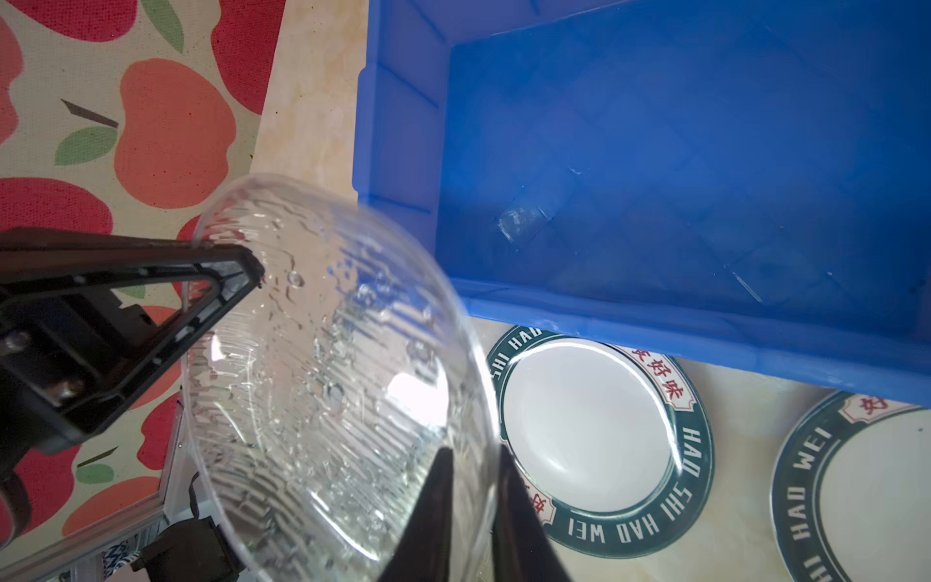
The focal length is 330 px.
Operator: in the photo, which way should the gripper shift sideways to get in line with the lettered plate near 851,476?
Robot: right
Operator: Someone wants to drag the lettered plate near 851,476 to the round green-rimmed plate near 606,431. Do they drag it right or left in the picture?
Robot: left
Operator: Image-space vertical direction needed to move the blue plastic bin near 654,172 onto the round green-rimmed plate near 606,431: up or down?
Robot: down
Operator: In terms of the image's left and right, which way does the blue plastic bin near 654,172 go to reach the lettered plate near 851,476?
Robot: right
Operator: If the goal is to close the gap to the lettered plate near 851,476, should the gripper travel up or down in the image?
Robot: down
